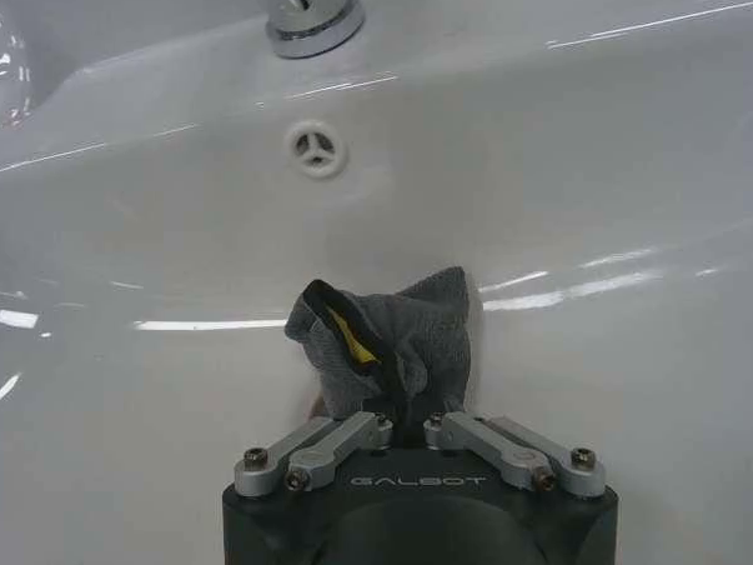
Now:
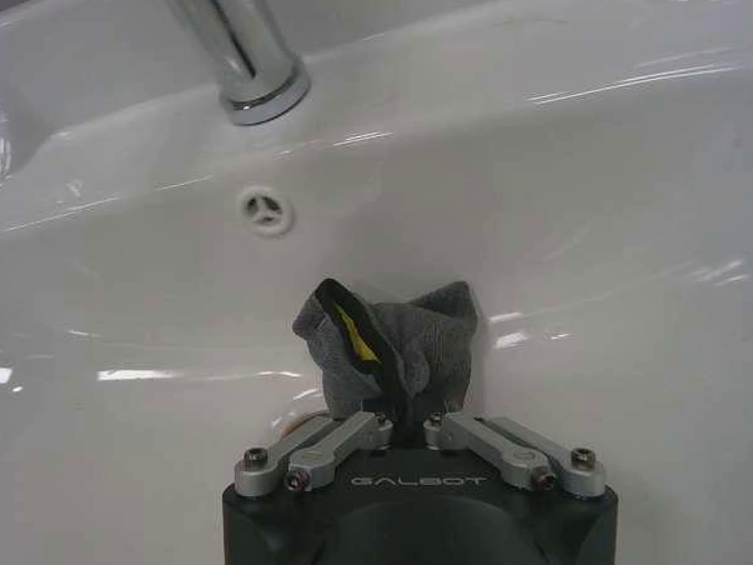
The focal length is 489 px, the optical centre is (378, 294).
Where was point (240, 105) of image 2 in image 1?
[288, 35]
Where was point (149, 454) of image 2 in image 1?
[179, 408]
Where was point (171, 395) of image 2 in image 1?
[201, 348]
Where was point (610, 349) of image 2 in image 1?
[676, 303]
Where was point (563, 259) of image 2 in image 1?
[631, 208]
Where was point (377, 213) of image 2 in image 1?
[436, 154]
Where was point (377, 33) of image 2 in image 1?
out of view
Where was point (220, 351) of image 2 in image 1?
[254, 304]
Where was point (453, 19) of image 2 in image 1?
out of view
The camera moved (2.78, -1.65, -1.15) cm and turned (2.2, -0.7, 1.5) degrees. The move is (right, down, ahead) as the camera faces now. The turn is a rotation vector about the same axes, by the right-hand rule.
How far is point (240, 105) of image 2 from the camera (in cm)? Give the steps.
In image 1: (288, 35)
Lens distortion: small
Corrected for the turn = (288, 35) rotated by (-2.2, 0.7, -1.5) degrees = (289, 61)
Parallax in x = 289 - 240 = 49 px
Pixels from centre = 289 - 378 = -89 px
Depth = (focal length × move right - pixels from centre × move ahead) / parallax = (489 × 2.78 - (-89) × (-1.15)) / 49 = (1359.42 - 102.35) / 49 = 1257.07 / 49 = 25.7 cm
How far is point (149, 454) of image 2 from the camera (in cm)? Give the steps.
In image 1: (179, 408)
Lens distortion: small
Corrected for the turn = (179, 408) rotated by (-2.2, 0.7, -1.5) degrees = (187, 433)
Parallax in x = 187 - 149 = 38 px
Pixels from centre = 187 - 378 = -191 px
Depth = (focal length × move right - pixels from centre × move ahead) / parallax = (489 × 2.78 - (-191) × (-1.15)) / 38 = (1359.42 - 219.65) / 38 = 1139.77 / 38 = 30.0 cm
